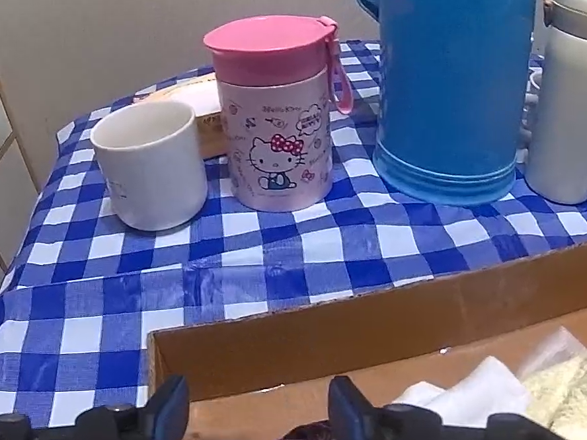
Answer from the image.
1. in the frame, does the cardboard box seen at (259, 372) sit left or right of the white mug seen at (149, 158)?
right
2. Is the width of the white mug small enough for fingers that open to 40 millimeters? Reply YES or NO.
NO
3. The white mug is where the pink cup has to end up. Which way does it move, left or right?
left
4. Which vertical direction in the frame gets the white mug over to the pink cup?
up
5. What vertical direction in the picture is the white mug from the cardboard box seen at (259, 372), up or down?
up
